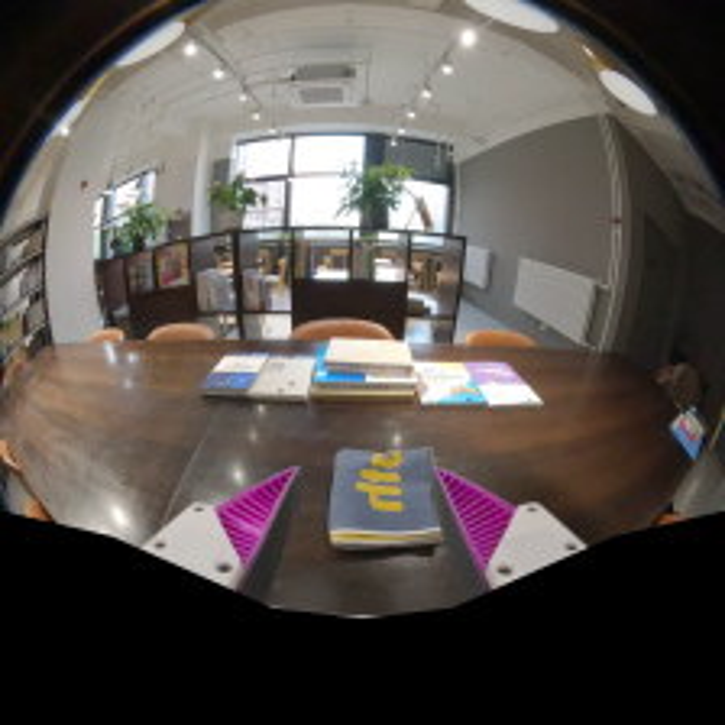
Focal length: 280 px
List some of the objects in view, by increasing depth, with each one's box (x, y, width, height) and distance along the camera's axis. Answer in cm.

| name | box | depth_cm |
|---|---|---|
| dark gray book | [327, 447, 116, 103] | 39.3 |
| blue and white book | [314, 346, 104, 46] | 70.6 |
| blue and white book | [201, 353, 68, 45] | 73.7 |
| white book | [324, 337, 90, 38] | 74.5 |
| white book | [249, 356, 65, 45] | 75.6 |
| blue and white book | [414, 362, 75, 46] | 78.0 |
| purple and white book | [466, 362, 78, 46] | 78.7 |
| orange chair | [146, 324, 68, 19] | 105.0 |
| orange chair | [288, 317, 107, 23] | 111.9 |
| orange chair | [466, 330, 71, 16] | 114.2 |
| green potted plant | [337, 165, 74, 62] | 154.9 |
| green potted plant | [210, 172, 59, 58] | 166.5 |
| white radiator | [515, 259, 84, 87] | 248.1 |
| white radiator | [463, 246, 29, 42] | 452.7 |

